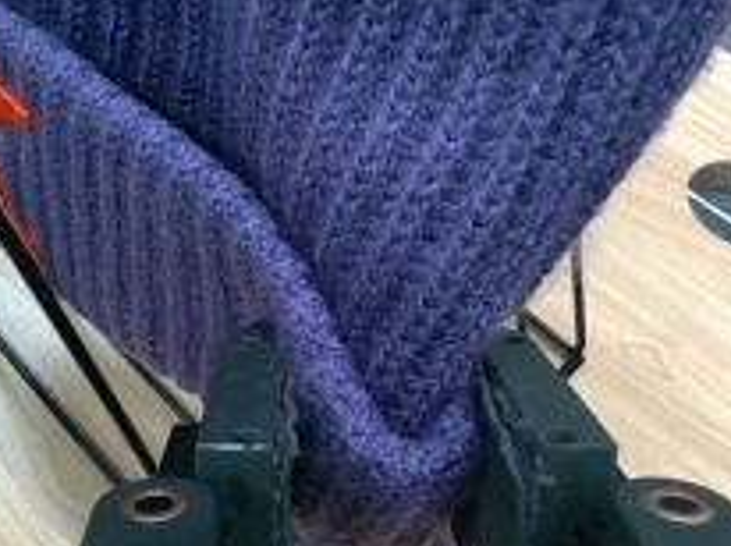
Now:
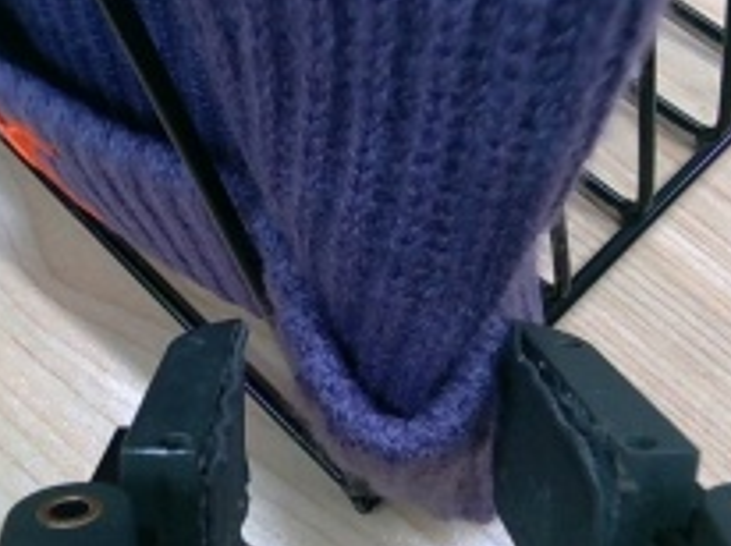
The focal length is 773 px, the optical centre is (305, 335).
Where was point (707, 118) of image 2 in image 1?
hidden
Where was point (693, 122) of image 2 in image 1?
hidden
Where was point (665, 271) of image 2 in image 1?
hidden
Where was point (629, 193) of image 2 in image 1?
hidden
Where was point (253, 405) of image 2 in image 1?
out of view
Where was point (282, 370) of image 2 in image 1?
out of view
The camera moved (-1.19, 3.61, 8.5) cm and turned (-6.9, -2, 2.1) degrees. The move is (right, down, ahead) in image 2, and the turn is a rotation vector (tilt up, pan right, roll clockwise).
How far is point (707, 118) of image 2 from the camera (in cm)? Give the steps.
Same point in image 1: hidden, so can't triangulate
Estimated depth ≈ 19.4 cm
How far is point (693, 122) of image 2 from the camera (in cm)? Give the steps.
Same point in image 1: hidden, so can't triangulate
Estimated depth ≈ 19.0 cm
